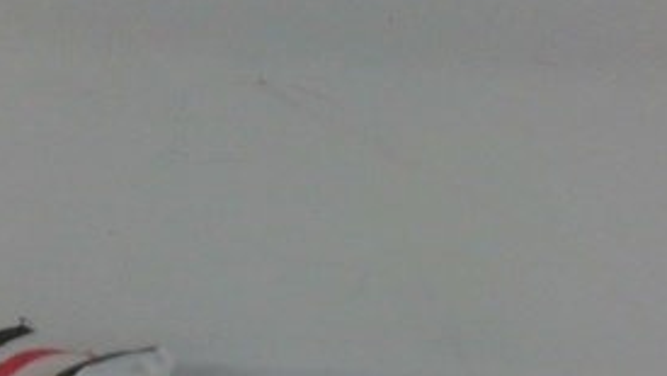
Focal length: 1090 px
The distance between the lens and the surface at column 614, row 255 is 361 mm.
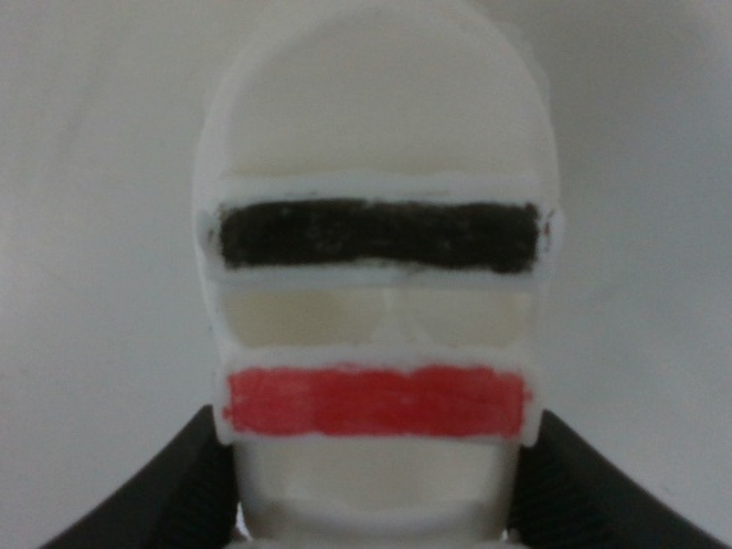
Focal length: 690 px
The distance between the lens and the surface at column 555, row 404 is 165 mm.
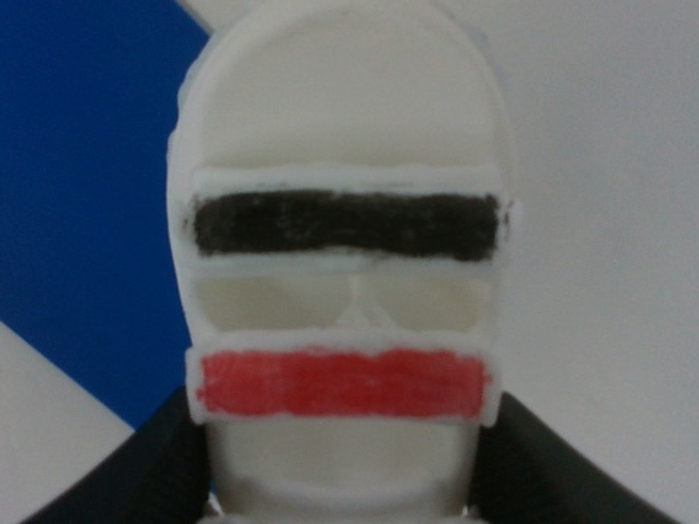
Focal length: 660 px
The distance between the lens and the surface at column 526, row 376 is 218 mm.
